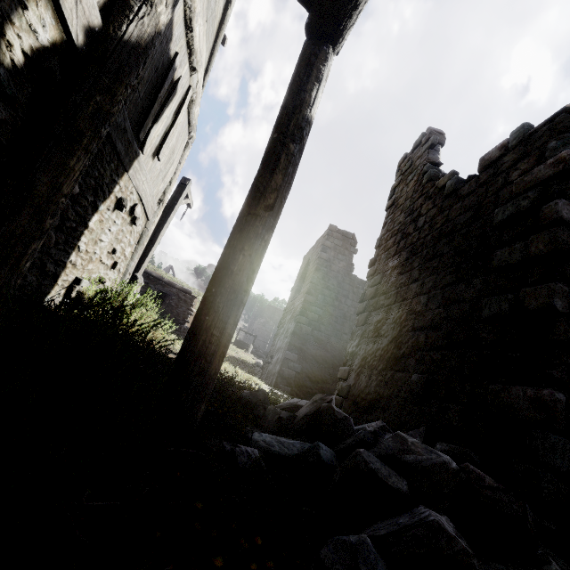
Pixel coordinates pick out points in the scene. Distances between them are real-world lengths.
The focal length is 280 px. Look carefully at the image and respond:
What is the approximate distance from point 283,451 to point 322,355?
43.5 ft

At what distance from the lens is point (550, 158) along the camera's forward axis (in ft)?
13.9

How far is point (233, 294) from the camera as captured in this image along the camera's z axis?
278cm

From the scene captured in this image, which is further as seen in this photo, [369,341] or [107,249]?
[369,341]

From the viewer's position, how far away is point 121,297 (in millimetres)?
5316

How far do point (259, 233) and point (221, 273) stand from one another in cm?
57

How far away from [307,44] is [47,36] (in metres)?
2.66

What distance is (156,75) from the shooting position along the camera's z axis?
432 centimetres

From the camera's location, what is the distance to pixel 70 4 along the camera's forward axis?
7.30 feet

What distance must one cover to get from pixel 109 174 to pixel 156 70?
5.58ft

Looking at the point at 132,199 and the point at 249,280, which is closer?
the point at 249,280

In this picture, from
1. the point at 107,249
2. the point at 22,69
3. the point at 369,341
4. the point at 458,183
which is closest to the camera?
the point at 22,69

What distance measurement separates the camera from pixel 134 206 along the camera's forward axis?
5.71m

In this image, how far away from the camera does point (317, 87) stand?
338 cm

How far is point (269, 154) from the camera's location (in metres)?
3.12

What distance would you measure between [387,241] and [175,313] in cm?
1306

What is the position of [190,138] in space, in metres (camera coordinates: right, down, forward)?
(-2.53, -3.90, 7.59)

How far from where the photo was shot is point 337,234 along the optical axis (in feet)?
58.4

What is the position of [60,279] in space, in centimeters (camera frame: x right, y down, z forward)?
(-323, -8, 409)

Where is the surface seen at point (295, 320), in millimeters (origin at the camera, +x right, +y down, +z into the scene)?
(590, 2027, 16422)

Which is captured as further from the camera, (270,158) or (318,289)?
(318,289)

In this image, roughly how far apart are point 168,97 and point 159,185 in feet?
7.46

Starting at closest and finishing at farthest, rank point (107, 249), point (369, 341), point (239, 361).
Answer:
1. point (107, 249)
2. point (369, 341)
3. point (239, 361)
